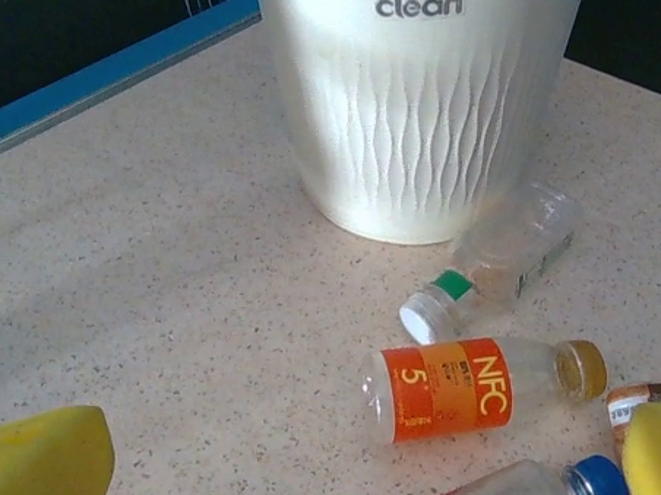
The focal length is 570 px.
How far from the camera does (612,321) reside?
1.429 ft

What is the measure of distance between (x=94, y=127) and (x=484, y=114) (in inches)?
17.77

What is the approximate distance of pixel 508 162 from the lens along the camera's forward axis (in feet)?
1.47

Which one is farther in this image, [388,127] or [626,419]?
[388,127]

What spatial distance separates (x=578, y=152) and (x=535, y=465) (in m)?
0.34

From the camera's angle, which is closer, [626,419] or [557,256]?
[626,419]

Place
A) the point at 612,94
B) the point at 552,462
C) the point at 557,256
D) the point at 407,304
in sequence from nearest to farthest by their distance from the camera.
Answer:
the point at 552,462, the point at 407,304, the point at 557,256, the point at 612,94

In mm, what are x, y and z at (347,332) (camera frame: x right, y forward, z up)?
(13, 449, -65)

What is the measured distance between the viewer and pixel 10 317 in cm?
48.1

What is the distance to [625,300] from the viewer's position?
17.61 inches

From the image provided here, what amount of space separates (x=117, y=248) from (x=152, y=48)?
39.7 cm

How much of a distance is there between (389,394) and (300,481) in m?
0.09

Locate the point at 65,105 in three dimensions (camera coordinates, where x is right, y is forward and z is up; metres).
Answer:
(-0.336, 0.731, 0.180)

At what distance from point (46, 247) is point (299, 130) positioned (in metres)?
0.26

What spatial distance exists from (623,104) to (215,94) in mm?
464

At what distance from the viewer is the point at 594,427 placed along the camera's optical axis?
1.261ft

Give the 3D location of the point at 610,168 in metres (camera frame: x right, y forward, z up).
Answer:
(0.275, 0.546, 0.078)

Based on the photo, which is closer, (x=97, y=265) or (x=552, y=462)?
(x=552, y=462)

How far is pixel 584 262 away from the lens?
475 millimetres

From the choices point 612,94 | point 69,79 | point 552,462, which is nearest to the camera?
point 552,462

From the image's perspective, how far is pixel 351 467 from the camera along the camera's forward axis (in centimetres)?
38.1

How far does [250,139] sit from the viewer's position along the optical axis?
0.61 m

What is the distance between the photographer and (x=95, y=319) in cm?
47.4
